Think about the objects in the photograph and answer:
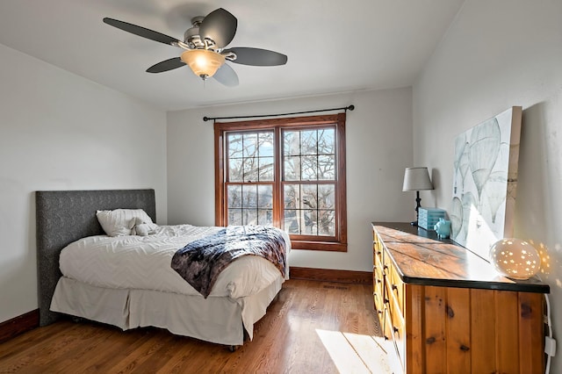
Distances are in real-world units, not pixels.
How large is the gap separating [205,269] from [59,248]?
67.2 inches

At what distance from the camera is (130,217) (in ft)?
10.6

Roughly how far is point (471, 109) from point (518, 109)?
569 millimetres

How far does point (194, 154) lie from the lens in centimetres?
421

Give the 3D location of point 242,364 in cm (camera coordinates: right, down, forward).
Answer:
(-28, 131, 196)

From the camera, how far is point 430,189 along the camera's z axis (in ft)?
8.36

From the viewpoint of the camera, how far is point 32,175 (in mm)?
2541

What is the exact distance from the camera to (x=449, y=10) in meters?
1.92

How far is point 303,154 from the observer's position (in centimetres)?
383

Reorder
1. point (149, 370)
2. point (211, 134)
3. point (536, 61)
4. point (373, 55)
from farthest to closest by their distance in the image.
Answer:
point (211, 134), point (373, 55), point (149, 370), point (536, 61)

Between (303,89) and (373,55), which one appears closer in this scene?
(373,55)

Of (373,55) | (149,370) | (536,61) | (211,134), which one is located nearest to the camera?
(536,61)

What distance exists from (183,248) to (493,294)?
217cm

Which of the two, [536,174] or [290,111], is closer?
[536,174]

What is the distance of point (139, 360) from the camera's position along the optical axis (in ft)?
6.68

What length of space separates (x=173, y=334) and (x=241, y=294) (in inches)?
34.7

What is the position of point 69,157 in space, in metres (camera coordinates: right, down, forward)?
(-2.29, -0.32, 2.89)

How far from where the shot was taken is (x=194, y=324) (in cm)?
222

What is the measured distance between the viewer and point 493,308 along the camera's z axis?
1138 millimetres

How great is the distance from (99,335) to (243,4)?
2.97m

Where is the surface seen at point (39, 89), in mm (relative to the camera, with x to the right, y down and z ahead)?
(-2367, -958, 2609)

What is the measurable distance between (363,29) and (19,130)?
10.4 ft

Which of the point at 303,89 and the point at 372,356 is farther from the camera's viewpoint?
the point at 303,89
